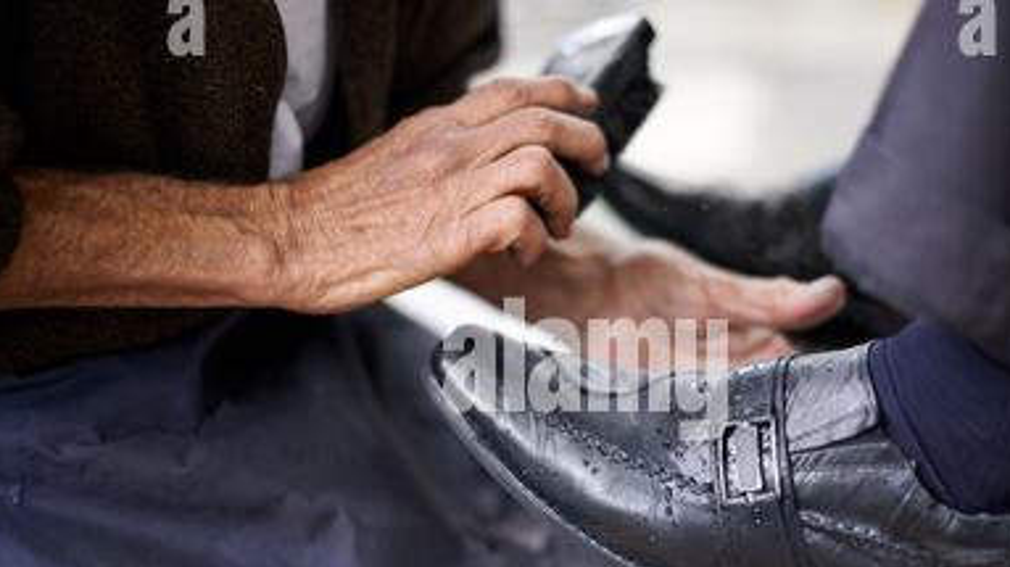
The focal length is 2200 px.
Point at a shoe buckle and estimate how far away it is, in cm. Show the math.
Pixel: (747, 462)
Opposite edges: (742, 505), (752, 420)
Apparent size = sqrt((752 - 742)^2 + (505 - 420)^2) = 86 px
Real size ≈ 3.6 cm
Distance from the camera = focal length * real size / apparent size = 2200 * 3.6 / 86 = 92.1 cm
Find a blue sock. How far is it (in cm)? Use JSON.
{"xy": [982, 425], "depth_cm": 88.4}
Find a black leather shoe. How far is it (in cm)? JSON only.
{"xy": [776, 502], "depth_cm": 92.0}
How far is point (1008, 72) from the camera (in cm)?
81.0
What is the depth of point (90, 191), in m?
0.956
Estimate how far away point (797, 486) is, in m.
0.917
